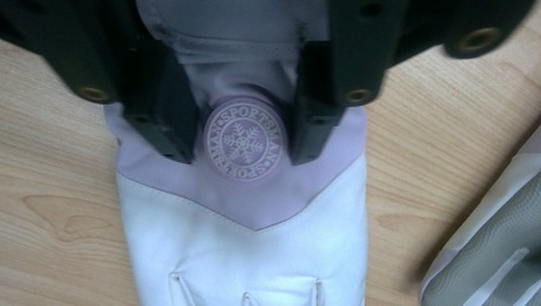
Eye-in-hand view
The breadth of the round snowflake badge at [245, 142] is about 2.5 cm.
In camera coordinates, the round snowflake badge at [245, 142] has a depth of 8.9 cm.
